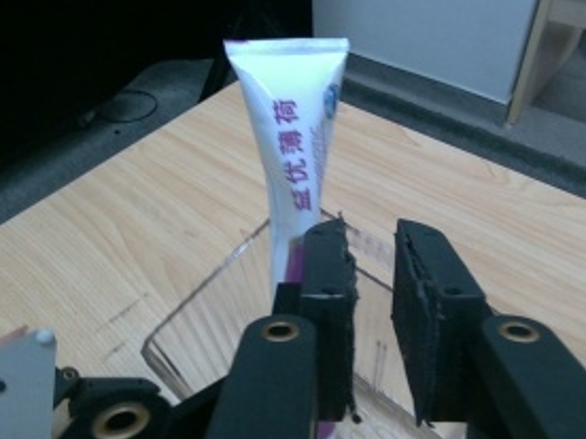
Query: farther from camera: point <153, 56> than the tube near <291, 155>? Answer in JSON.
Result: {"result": true}
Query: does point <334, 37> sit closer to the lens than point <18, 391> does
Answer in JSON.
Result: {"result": false}
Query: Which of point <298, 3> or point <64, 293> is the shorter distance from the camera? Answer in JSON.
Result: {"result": "point <64, 293>"}
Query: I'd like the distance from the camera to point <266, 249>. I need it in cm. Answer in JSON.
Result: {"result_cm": 20.4}
